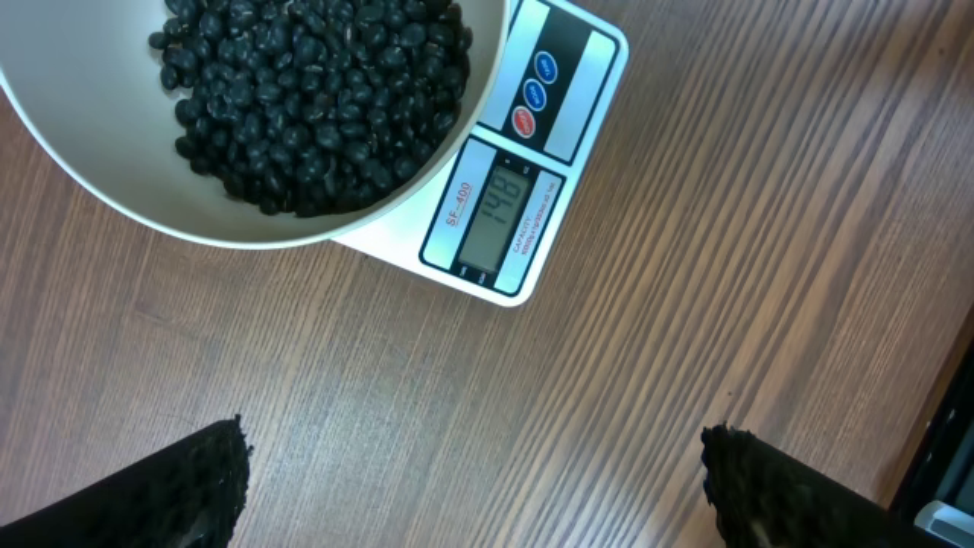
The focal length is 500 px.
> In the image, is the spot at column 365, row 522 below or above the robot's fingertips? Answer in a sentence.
In the image, the spot at column 365, row 522 is below the robot's fingertips.
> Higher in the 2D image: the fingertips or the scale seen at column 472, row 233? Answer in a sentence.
The scale seen at column 472, row 233 is higher in the 2D image.
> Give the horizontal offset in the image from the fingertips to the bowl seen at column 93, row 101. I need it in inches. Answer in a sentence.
Seen from the wrist camera, the bowl seen at column 93, row 101 is offset from the fingertips by 5.8 in to the left.
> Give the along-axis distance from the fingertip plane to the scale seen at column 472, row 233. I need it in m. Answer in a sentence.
Along the gripper's pointing direction, the scale seen at column 472, row 233 lies ahead of the fingertips by 0.165 m.
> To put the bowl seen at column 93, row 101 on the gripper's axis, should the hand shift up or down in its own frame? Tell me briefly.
It's up in the gripper's frame.
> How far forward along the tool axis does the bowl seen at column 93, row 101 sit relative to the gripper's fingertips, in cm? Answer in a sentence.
To be level with the bowl seen at column 93, row 101, the gripper must still advance 12.1 cm.
